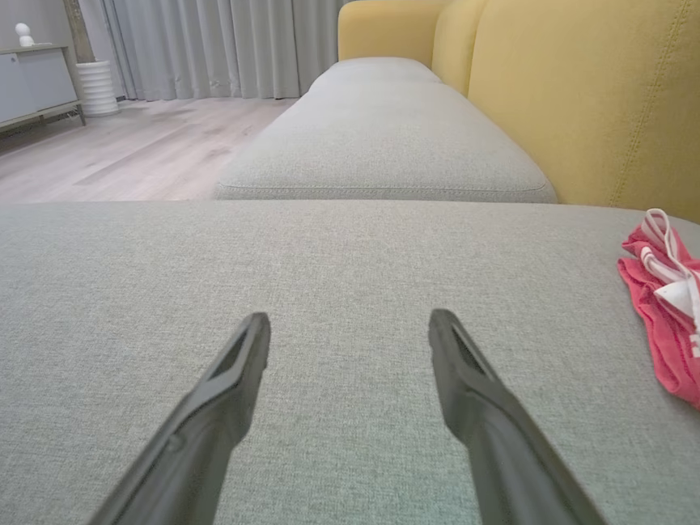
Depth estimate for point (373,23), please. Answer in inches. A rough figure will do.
100
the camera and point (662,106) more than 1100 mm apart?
no
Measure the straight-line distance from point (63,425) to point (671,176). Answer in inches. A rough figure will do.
27
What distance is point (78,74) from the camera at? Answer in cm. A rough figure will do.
271
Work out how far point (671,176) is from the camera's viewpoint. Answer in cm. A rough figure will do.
52
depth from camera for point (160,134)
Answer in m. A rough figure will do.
2.43
